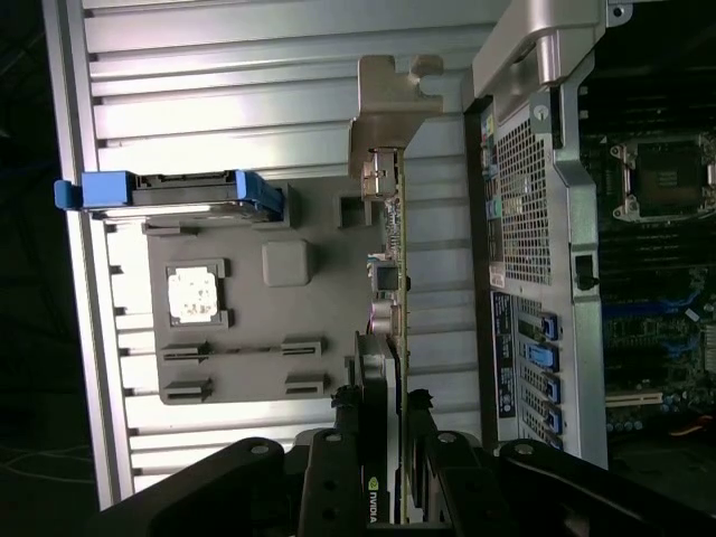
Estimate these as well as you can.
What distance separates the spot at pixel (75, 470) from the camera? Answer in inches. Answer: 53.5 in
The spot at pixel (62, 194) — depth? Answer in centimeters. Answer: 25.1 cm
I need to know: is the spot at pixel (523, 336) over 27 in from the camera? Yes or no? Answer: no
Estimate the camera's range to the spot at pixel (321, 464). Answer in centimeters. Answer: 9.6 cm
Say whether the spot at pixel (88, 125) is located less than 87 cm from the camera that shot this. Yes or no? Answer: yes
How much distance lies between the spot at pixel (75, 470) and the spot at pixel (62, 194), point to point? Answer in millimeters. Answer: 1470 mm
